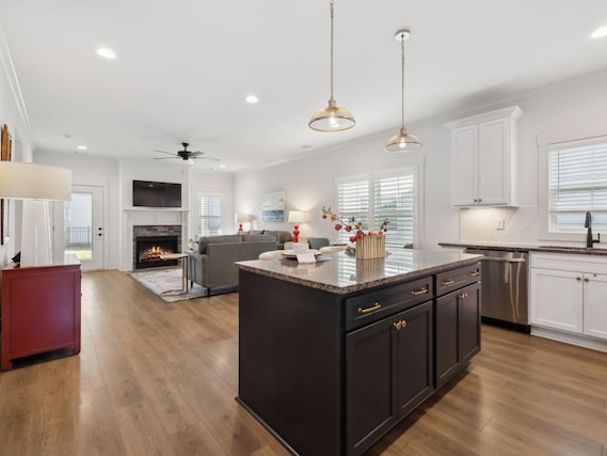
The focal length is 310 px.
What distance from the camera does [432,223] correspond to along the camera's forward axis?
473 centimetres

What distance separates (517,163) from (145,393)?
4556 millimetres

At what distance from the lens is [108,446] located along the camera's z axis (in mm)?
1750

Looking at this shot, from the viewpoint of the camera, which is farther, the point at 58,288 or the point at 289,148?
the point at 289,148

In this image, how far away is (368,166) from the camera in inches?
223

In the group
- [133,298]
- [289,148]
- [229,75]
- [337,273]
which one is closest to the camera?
[337,273]

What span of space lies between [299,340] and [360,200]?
4.48m

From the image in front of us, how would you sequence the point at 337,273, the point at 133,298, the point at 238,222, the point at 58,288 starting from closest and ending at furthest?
the point at 337,273
the point at 58,288
the point at 133,298
the point at 238,222

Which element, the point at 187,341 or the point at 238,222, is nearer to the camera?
the point at 187,341

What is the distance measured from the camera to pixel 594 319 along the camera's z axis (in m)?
2.90

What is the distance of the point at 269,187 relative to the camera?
27.7 ft

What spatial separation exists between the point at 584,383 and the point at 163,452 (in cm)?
301

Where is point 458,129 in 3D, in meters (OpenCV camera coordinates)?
(2.06, -1.31, 4.03)

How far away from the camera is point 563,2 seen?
7.23 ft

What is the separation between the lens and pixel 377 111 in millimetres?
4442

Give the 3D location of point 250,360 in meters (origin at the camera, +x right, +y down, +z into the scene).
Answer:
(-0.35, 0.88, 2.06)

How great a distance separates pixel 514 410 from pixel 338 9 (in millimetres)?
3115

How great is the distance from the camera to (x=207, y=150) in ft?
22.9

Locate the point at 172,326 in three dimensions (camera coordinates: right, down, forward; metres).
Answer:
(-1.56, 1.17, 3.73)

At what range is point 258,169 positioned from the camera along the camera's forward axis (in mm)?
8869

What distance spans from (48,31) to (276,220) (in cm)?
576

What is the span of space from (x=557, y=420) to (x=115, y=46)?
4.52 meters

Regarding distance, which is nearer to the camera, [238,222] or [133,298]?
[133,298]
